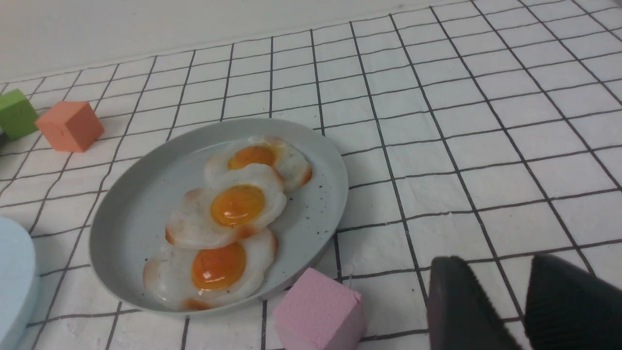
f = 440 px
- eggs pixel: (238, 204)
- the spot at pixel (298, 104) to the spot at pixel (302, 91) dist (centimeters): 2
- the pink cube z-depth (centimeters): 21
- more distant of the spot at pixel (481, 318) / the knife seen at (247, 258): Not in view
